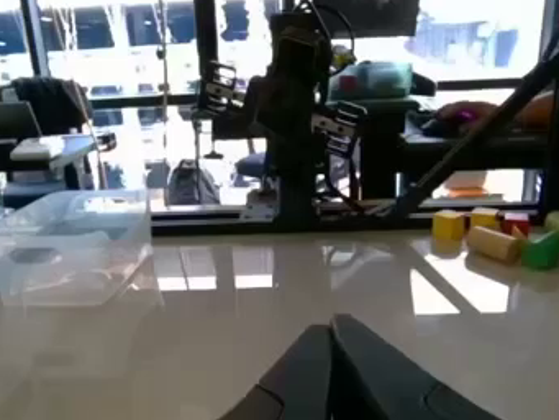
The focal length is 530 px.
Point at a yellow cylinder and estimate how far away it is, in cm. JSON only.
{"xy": [490, 243], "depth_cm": 64.1}
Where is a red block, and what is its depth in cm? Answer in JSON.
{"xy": [515, 220], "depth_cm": 69.0}
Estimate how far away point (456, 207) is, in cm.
80.5
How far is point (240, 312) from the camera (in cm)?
52.7
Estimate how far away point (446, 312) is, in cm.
50.7
